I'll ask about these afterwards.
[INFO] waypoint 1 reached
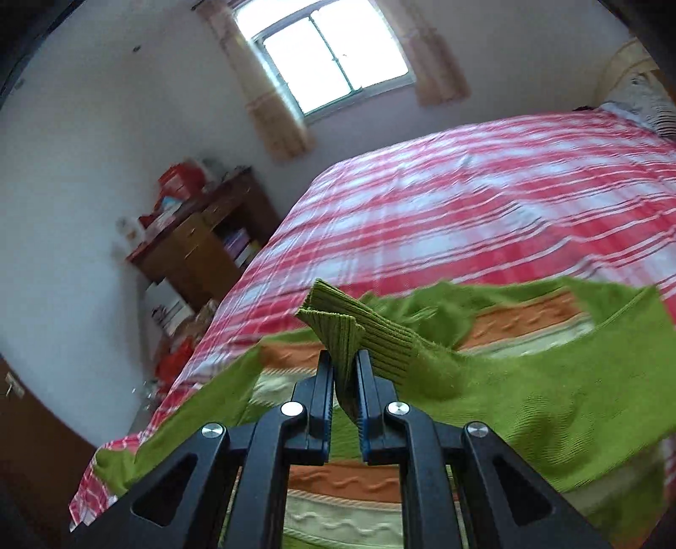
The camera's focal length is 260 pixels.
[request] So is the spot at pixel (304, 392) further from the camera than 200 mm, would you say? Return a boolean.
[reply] False
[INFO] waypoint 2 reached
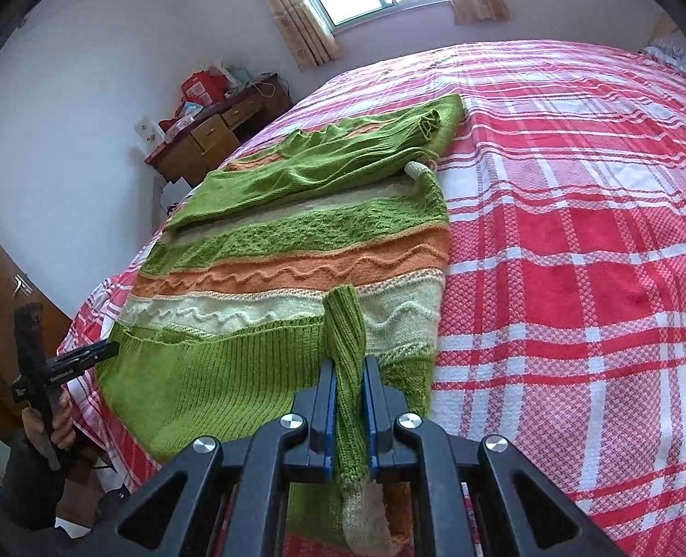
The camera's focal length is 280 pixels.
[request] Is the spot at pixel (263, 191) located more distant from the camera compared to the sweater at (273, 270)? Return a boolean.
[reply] True
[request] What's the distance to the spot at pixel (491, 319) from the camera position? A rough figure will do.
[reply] 108 mm
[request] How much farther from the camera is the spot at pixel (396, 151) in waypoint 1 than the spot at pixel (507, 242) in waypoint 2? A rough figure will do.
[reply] 776 mm
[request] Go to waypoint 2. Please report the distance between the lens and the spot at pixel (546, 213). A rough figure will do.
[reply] 129 mm
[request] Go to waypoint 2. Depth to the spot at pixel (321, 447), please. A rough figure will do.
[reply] 68 mm
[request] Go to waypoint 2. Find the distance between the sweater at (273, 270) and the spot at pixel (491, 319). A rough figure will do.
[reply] 146 mm
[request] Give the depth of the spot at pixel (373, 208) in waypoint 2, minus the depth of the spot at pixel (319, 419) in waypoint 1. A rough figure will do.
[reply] 119 mm
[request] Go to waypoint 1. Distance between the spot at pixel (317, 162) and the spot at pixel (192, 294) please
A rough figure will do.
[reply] 1369 mm
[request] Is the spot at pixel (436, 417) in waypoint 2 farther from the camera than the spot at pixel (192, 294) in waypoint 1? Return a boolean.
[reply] False
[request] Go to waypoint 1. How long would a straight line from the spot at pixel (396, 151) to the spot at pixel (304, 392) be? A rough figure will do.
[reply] 1031 mm
